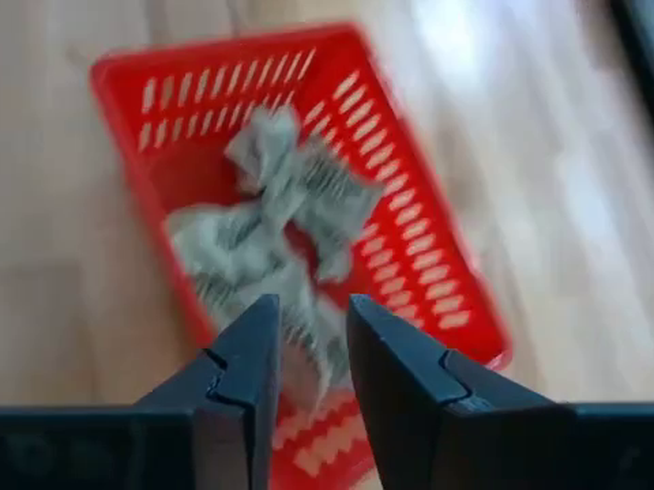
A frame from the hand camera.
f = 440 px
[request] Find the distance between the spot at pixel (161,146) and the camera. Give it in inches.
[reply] 7 in
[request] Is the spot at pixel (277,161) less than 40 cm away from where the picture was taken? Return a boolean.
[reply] true
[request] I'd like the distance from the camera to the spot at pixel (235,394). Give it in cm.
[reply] 6 cm
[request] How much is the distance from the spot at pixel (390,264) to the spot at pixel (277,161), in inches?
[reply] 3 in
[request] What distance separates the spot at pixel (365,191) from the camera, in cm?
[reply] 20 cm
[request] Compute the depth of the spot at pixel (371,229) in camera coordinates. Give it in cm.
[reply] 21 cm
